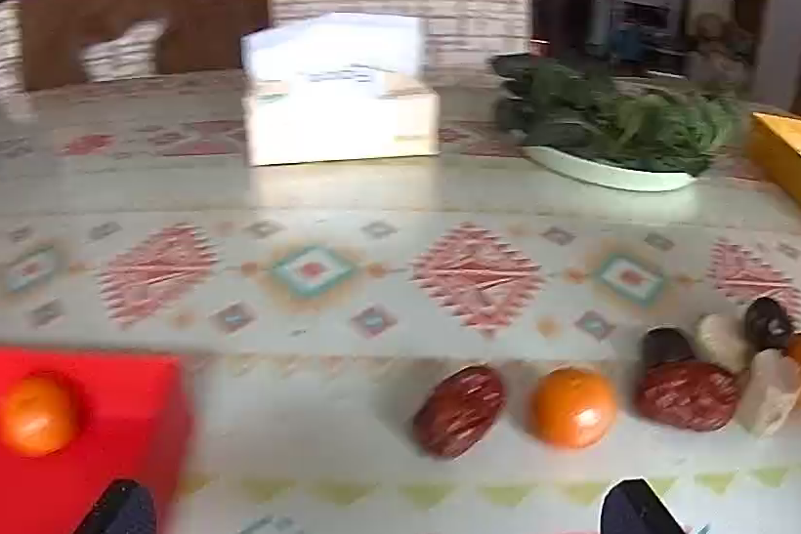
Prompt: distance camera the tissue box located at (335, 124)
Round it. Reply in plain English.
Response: About 17 inches.

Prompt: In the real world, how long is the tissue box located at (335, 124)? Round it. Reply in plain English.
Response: It comes to about 6 inches.

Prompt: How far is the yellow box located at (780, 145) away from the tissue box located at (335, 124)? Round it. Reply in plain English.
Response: Around 16 inches, point to point.

